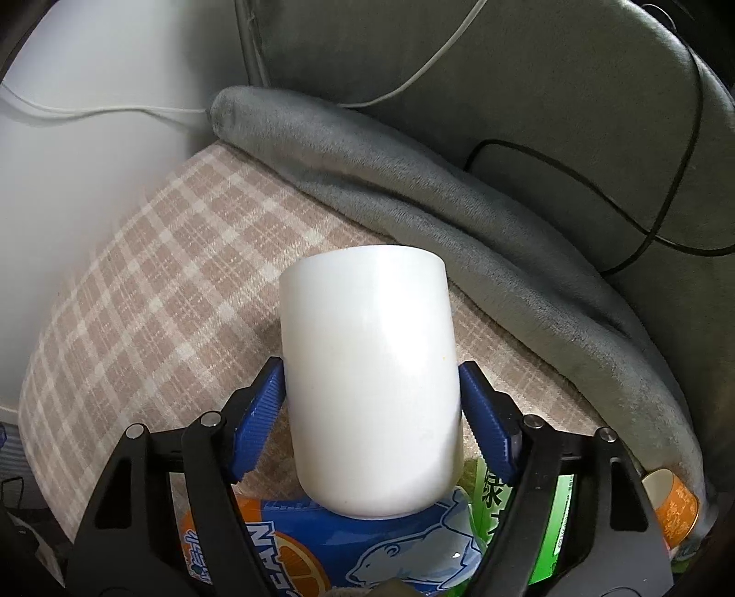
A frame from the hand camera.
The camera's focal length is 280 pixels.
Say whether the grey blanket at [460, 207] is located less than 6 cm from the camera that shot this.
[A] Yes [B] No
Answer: [B] No
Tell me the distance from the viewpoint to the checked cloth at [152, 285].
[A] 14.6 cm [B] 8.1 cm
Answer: [A] 14.6 cm
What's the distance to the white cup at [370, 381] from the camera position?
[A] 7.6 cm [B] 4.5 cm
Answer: [A] 7.6 cm
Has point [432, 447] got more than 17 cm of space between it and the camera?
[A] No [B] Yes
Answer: [A] No
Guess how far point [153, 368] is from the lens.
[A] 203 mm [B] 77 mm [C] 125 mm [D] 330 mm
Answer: [C] 125 mm
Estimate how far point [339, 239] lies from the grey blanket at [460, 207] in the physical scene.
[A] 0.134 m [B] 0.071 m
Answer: [B] 0.071 m
